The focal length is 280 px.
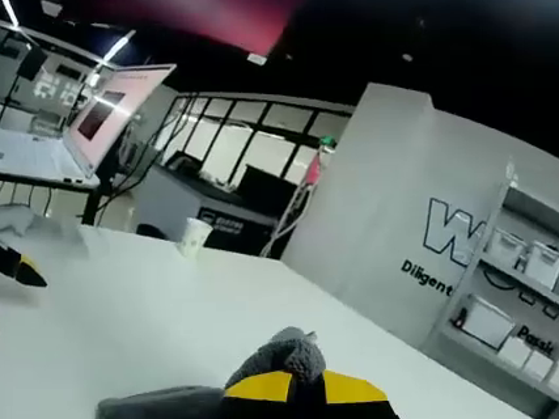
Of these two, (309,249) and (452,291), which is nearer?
(452,291)

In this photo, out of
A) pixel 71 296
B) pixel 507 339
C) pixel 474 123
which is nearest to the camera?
pixel 71 296

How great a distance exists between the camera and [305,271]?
2.80 metres

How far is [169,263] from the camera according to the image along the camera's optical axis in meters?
0.58

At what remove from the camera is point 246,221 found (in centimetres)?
258.8

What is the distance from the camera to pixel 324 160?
299.4cm

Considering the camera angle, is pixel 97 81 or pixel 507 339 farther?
pixel 97 81

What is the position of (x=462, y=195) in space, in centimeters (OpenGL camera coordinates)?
(167.7, 17.8, -215.6)

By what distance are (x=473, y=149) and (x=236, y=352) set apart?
9.075 feet

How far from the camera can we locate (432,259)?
2.19 metres

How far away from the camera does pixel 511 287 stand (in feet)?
5.52

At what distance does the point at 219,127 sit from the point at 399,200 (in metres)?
4.09

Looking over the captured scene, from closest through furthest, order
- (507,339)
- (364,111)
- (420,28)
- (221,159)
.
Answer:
(507,339), (420,28), (364,111), (221,159)

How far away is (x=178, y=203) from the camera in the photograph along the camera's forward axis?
2.34 meters

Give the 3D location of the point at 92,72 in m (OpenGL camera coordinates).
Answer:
(-4.555, 3.491, -4.995)

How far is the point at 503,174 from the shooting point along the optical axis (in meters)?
1.95

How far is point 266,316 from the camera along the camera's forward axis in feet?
1.82

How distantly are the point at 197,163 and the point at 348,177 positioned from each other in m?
1.94

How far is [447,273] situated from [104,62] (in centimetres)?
750.3

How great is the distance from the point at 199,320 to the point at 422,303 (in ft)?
7.58

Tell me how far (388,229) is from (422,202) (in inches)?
16.89

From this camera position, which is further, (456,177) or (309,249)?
(309,249)

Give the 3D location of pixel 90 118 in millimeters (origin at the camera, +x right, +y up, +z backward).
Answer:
(-439, 227, -513)
